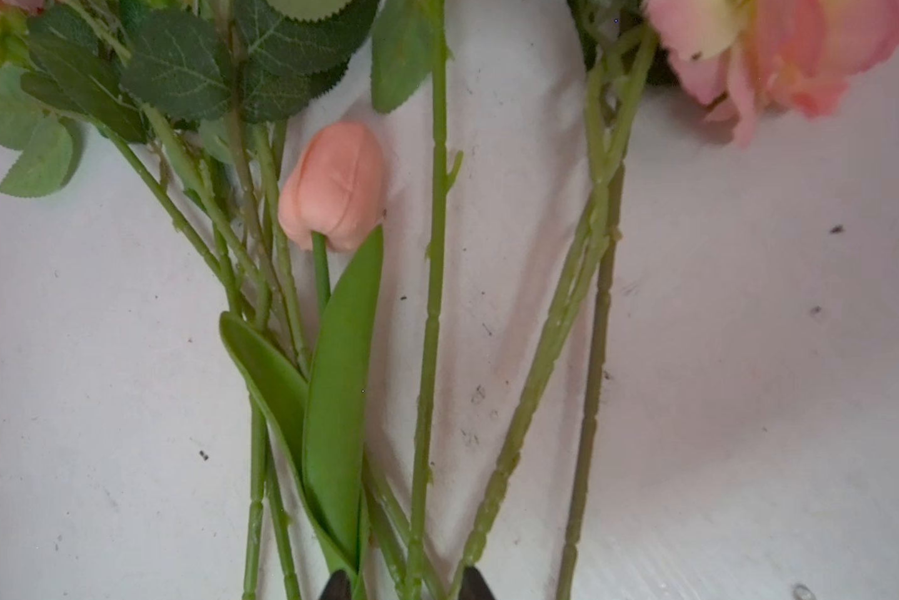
Of the pair the pink rose at pixel (x=765, y=42) and the thin green stem at pixel (x=440, y=179), the one farther out is the thin green stem.
The real width of the peach tulip bud at pixel (x=331, y=198) is roughly 1.3 inches.
